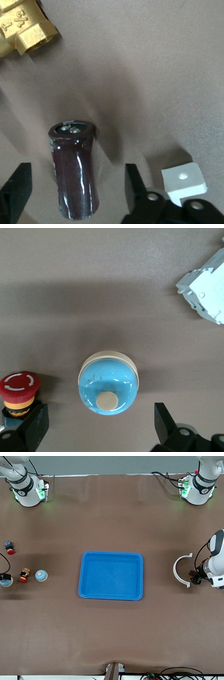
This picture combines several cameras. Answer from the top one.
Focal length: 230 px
Q1. The electrolytic capacitor near (73, 177): lateral and vertical shift needed to align the TCP? Use a full sentence.
A1. Aiming the tool tip at the electrolytic capacitor near (73, 177) without moving forward requires 1 millimeter to the left and 13 millimeters up.

